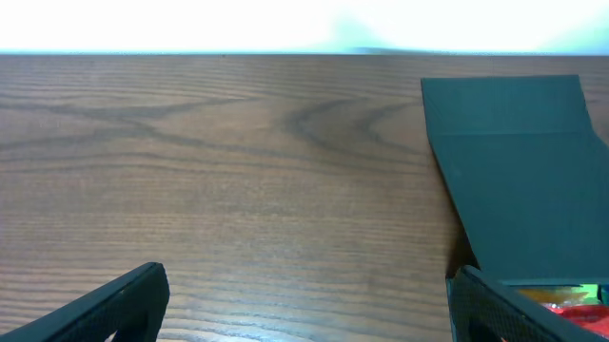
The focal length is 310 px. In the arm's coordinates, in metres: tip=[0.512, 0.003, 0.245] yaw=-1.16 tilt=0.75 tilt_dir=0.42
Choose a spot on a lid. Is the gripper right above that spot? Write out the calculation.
Lid: at (520, 151)
Going straight down, the gripper lands at: (307, 269)
Gap right in the image ≈ 0.245 m
Gap up in the image ≈ 0.131 m
Image right, in the arm's axes = (cos(yaw), sin(yaw)) = (cos(-1.16), sin(-1.16)) = (0.399, -0.917)
Image up, in the arm's axes = (-sin(yaw), cos(yaw)) = (0.917, 0.399)
Move = gap right × image right + gap up × image up = 0.245 × (0.399, -0.917) + 0.131 × (0.917, 0.399) = (0.218, -0.172) m
Goal = tip + move = (0.512, 0.003) + (0.218, -0.172) = (0.730, -0.169) m
Length of the move = √(0.218² + (-0.172)²) = 0.278 m
Lined up (within 0.02 m)? 0.278 ≥ 0.02, so no
